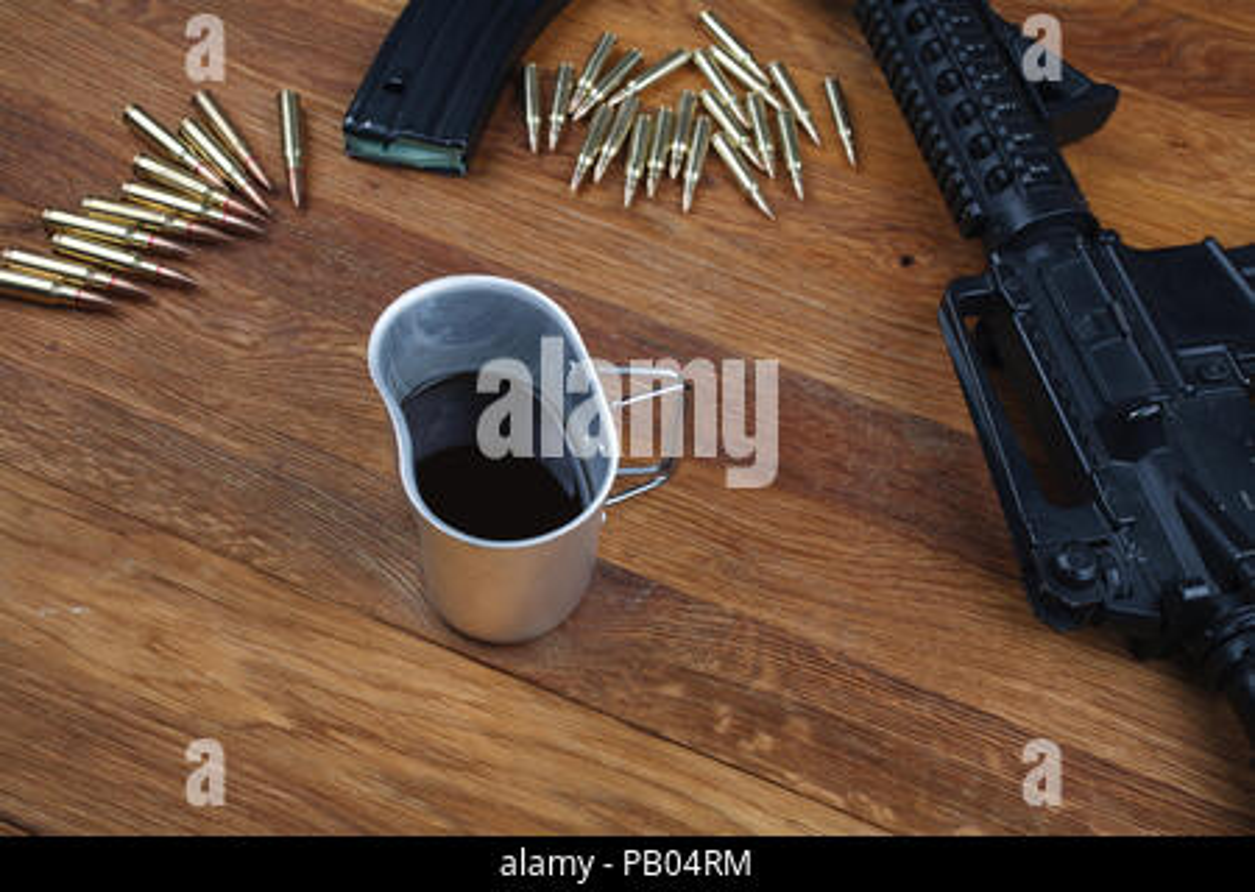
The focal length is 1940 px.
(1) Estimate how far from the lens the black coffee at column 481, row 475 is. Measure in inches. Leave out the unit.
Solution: 33.4
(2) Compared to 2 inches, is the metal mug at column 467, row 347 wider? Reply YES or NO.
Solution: YES
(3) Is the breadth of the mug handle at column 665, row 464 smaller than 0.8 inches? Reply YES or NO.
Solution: NO
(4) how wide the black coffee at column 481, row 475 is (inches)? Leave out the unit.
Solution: 3.4
